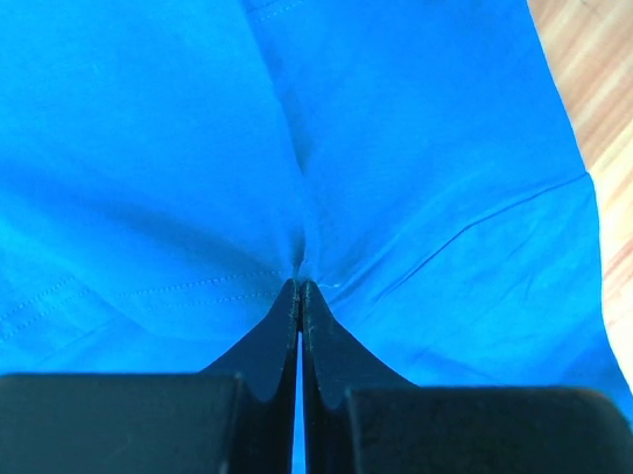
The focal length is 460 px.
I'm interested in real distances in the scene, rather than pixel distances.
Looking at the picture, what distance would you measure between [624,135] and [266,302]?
0.148 m

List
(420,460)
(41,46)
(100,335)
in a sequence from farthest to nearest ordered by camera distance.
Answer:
(100,335) → (41,46) → (420,460)

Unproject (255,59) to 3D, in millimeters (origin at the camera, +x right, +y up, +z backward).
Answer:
(-21, 63, -159)

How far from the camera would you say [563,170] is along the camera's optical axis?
17.0 centimetres

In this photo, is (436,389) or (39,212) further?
(39,212)

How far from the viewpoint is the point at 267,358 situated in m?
0.085

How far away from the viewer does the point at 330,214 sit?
0.557ft

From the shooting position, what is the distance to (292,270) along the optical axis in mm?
173

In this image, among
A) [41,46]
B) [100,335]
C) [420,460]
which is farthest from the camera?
[100,335]

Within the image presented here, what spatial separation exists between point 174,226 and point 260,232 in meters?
0.033

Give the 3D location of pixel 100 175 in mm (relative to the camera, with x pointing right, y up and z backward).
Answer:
(-81, 23, -167)

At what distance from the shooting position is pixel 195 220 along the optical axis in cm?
17.0

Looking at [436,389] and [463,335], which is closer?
[436,389]

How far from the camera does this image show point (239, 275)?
0.570 feet

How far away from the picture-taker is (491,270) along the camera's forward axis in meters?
0.174

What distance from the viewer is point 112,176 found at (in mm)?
167

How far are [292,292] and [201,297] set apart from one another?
55mm

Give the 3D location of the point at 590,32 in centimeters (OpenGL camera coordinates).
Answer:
(9.8, 7.4, -16.4)

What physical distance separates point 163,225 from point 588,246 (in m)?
0.162

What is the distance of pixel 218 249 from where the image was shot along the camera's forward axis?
17.2 cm

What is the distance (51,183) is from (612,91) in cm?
21.1

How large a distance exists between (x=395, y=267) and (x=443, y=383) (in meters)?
0.141

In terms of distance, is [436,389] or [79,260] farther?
[79,260]
